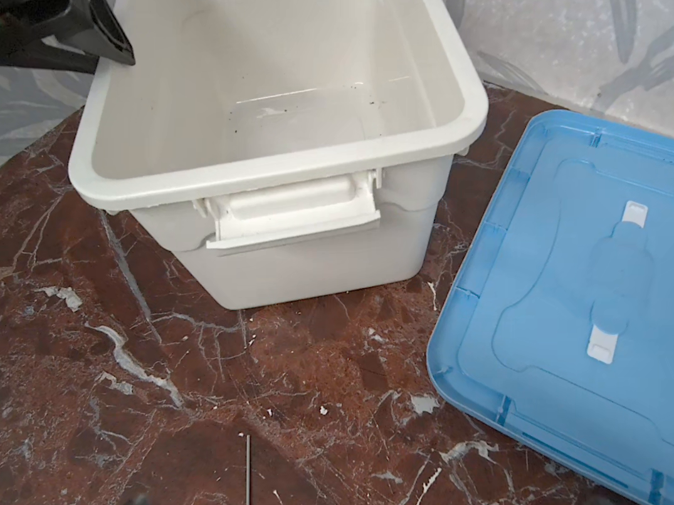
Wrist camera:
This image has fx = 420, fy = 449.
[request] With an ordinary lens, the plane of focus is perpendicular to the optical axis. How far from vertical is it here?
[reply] around 54 deg
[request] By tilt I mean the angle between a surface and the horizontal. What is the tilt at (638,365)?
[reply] around 0 deg
